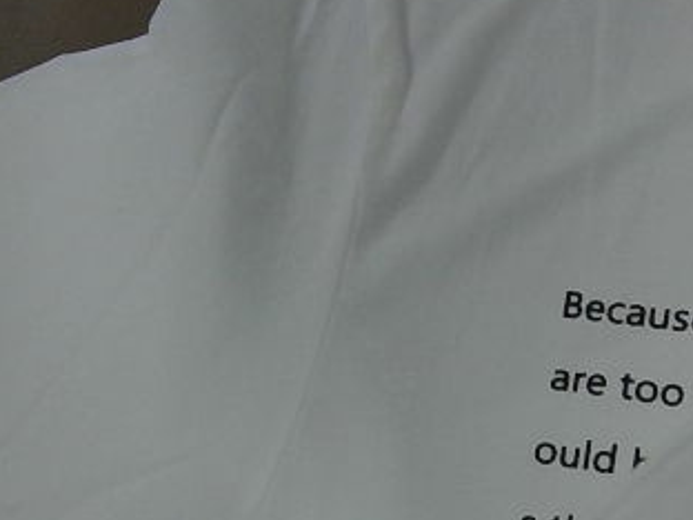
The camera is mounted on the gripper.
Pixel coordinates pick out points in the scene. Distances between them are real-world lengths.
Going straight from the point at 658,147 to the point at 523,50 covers 5.8 cm.
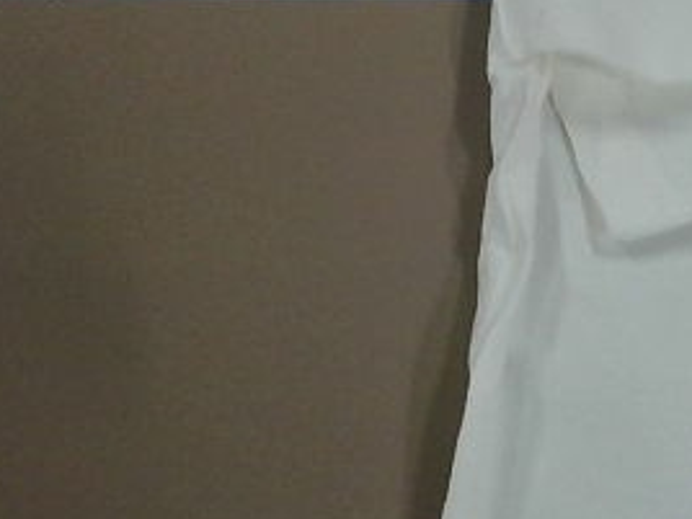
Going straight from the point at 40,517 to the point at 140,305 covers 5.6 cm.
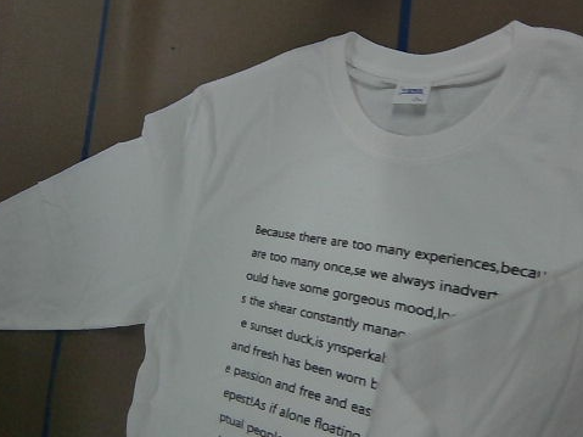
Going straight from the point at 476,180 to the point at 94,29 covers 52.0 cm.
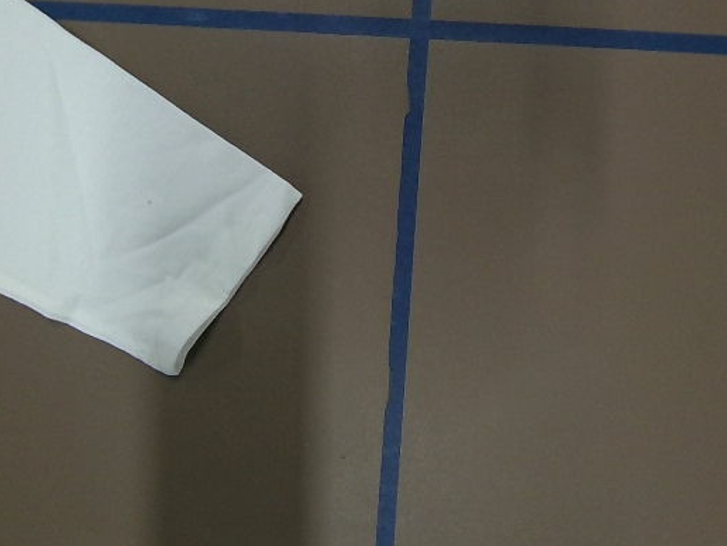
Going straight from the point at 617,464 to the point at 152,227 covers 28.2 cm.
